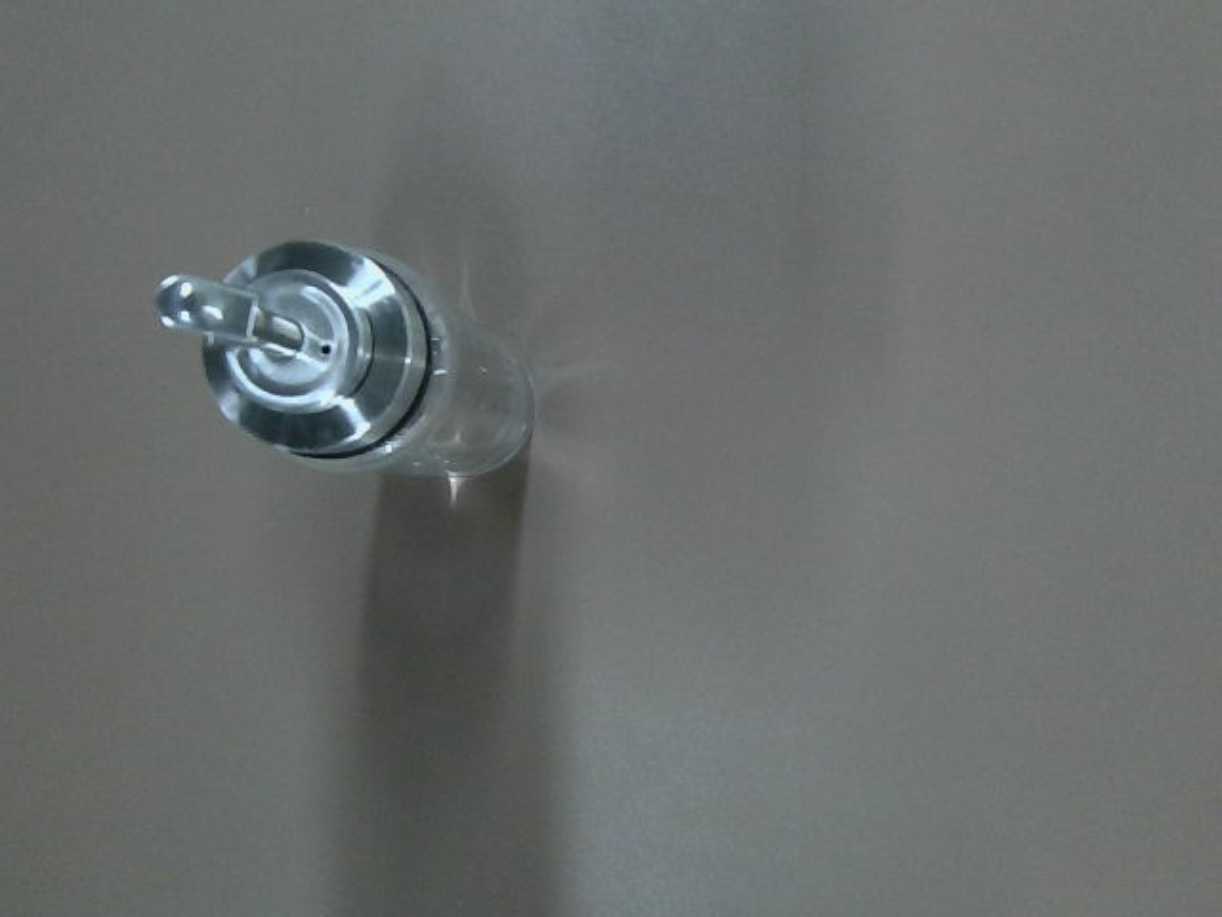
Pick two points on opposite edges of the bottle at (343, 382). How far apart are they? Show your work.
True size ≈ 5.6 cm
Edges: (339, 471), (350, 249)
Size in pixels = √((350 − 339)² + (471 − 249)²) = 222 px
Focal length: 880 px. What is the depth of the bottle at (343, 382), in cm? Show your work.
Depth = focal length × true size ÷ size in pixels = 880 × 5.6 ÷ 222 = 22.2 cm
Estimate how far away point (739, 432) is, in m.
0.369
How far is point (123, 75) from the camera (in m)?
0.381
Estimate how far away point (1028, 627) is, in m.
0.363
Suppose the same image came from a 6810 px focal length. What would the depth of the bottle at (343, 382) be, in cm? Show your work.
Depth = focal length × true size ÷ size in pixels = 6810 × 5.6 ÷ 222 = 171.8 cm
